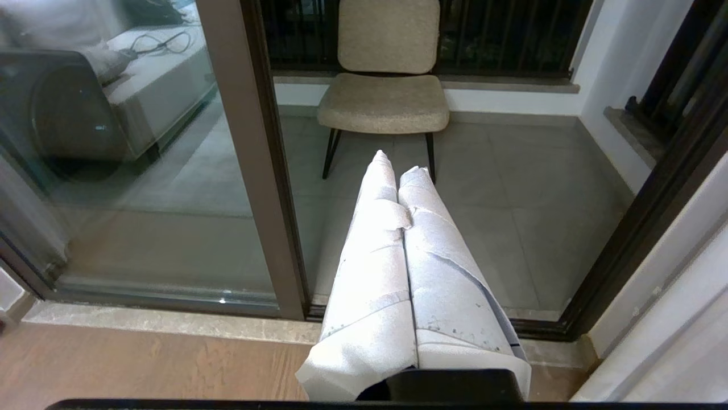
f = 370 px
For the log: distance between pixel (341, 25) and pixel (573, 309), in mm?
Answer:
My estimate is 1682 millimeters.
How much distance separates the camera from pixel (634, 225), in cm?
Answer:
I'd estimate 90.2 centimeters.
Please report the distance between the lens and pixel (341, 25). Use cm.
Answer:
192.0 centimeters from the camera.
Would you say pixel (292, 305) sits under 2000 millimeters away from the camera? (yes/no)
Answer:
yes
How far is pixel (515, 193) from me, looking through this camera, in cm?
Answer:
188.3 centimeters.
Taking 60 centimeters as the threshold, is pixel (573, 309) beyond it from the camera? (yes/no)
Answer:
yes
